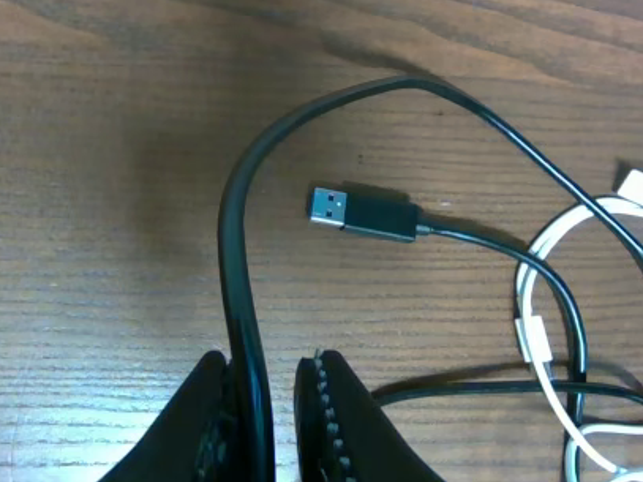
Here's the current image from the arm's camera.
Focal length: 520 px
the black USB plug at pixel <362, 210> span - 4 cm.
the black USB plug at pixel <362, 210> depth (from camera) - 19 cm.
